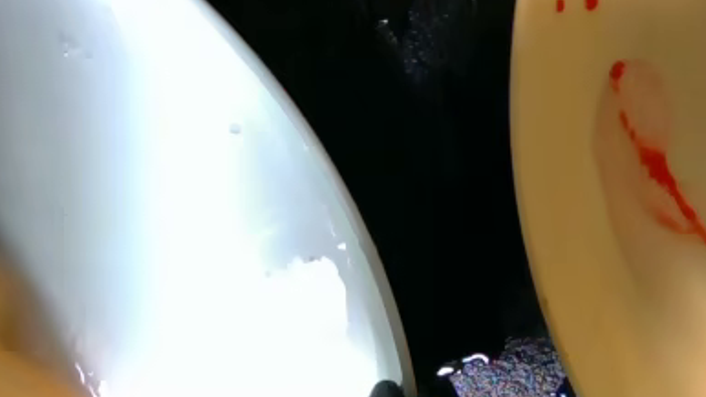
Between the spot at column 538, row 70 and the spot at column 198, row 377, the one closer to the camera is the spot at column 538, row 70.
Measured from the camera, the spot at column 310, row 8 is 9.9 centimetres away.
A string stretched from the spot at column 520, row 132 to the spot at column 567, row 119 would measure 0.8 centimetres.
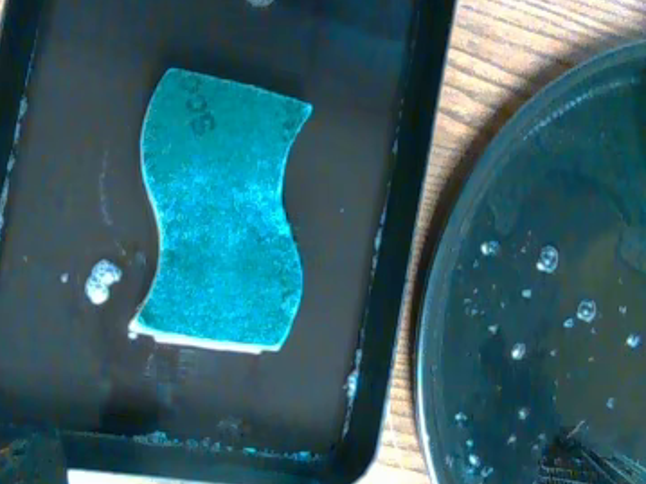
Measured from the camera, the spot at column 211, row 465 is 26.5 centimetres away.
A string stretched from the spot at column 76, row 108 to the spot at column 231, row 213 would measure 8.5 centimetres.
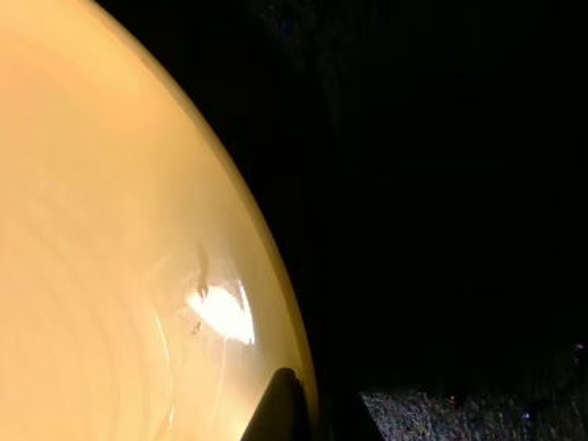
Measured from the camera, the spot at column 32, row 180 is 10.5 centimetres away.
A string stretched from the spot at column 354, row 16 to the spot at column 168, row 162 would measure 4.3 centimetres.
